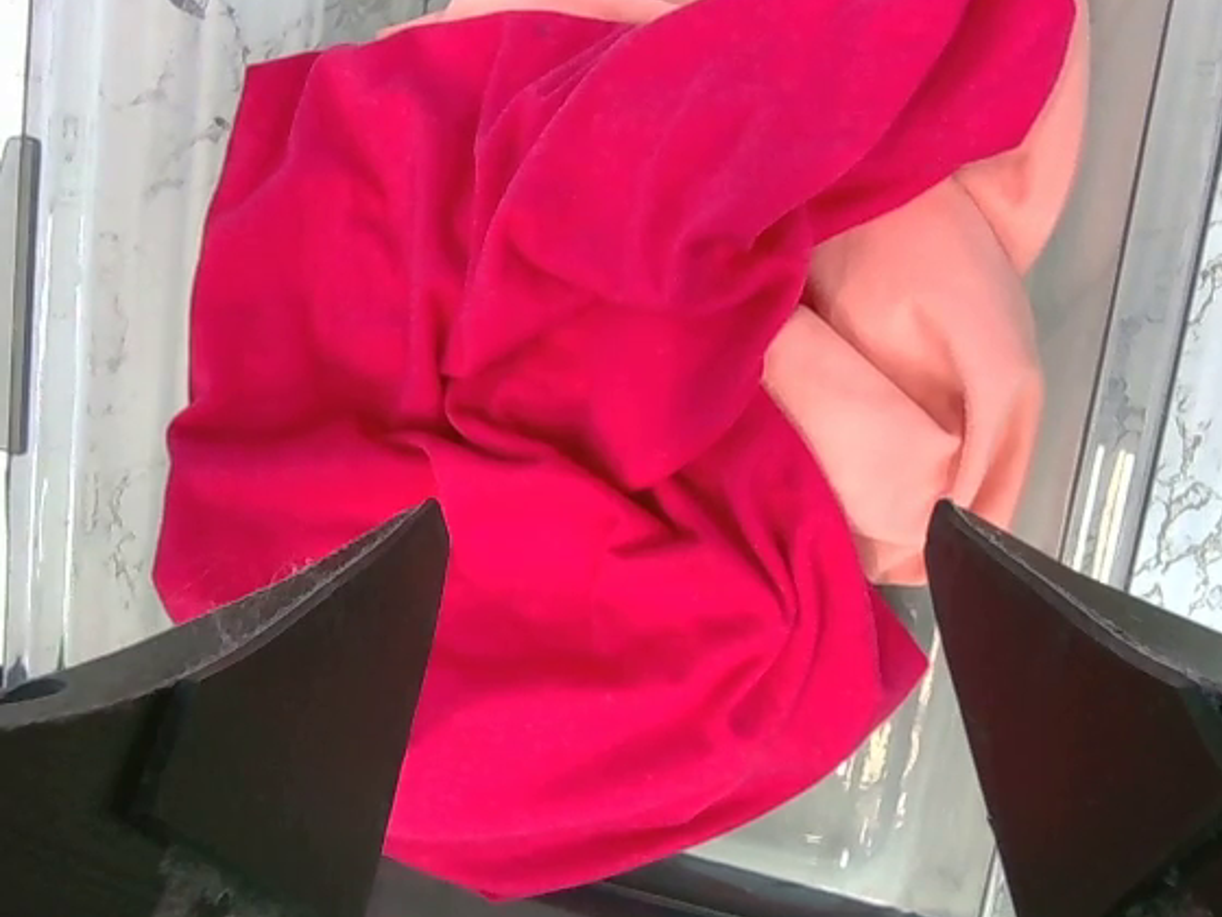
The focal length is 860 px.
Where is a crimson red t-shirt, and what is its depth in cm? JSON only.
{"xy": [546, 453], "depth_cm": 25.4}
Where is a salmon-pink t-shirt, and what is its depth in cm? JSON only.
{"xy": [939, 365], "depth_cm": 23.2}
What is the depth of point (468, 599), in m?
0.270
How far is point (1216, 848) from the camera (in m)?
0.068
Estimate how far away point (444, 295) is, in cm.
25.6
